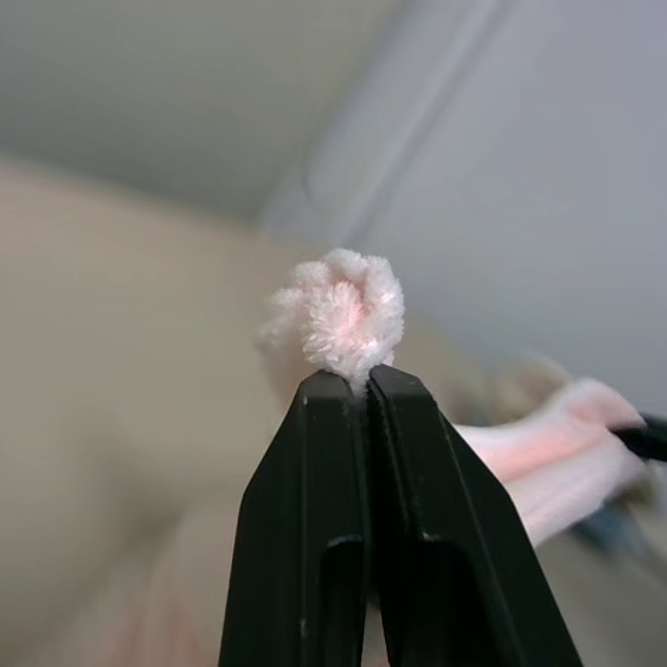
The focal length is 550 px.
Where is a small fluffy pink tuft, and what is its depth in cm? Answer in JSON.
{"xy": [338, 320], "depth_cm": 9.6}
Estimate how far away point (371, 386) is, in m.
0.084
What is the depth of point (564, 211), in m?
0.849
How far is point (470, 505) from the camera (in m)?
0.063
